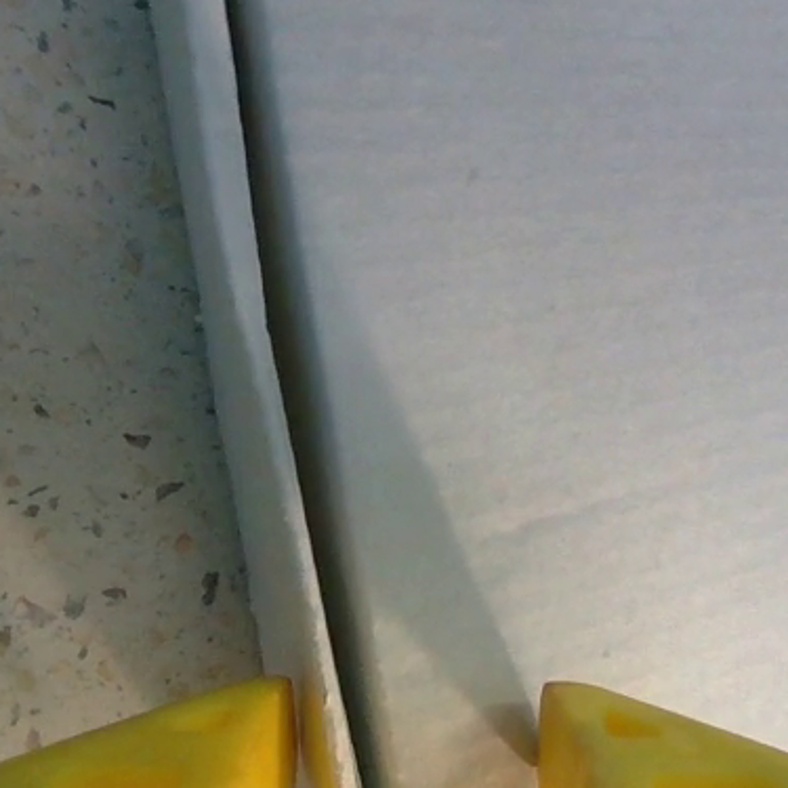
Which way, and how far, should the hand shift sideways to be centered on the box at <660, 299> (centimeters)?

right by 3.7

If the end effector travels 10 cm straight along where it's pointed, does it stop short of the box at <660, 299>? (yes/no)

no

